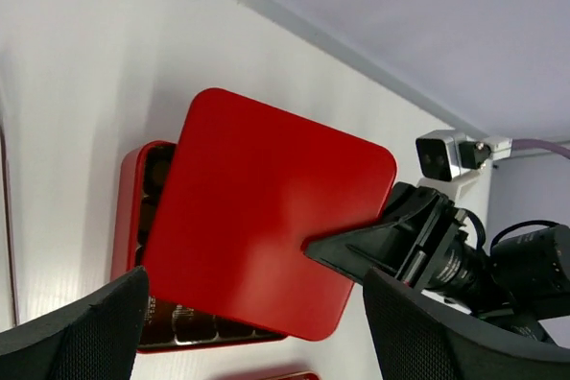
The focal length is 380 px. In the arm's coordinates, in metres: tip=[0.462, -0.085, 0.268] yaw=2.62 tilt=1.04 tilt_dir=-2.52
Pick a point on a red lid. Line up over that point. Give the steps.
Red lid: pixel (264, 178)
Where the gripper would land: (106, 257)
Gap right in the picture ~ 0.095 m
Gap up in the picture ~ 0.066 m
Picture right, in the arm's axes = (cos(yaw), sin(yaw)) = (cos(2.62), sin(2.62)) = (-0.867, 0.498)
Picture up, in the arm's axes = (-sin(yaw), cos(yaw)) = (-0.498, -0.867)
Move = gap right * picture right + gap up * picture up = 0.095 * (-0.867, 0.498) + 0.066 * (-0.498, -0.867) = (-0.115, -0.010) m
Target = tip + move = (0.462, -0.085) + (-0.115, -0.010) = (0.347, -0.095) m
Length of the move = sqrt((-0.115)**2 + (-0.010)**2) = 0.115 m
Lined up to begin with (within 0.02 m)? 0.115 >= 0.02, so no
